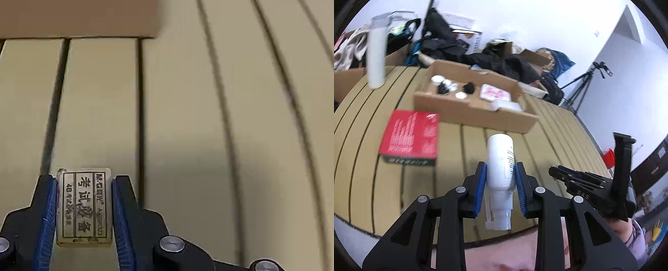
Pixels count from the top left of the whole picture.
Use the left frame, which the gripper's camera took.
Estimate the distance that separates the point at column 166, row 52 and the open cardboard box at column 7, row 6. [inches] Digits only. 5
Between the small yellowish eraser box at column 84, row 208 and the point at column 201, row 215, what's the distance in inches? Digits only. 3
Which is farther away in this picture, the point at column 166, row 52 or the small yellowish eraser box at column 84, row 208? point at column 166, row 52
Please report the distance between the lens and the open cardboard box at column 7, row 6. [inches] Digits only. 8
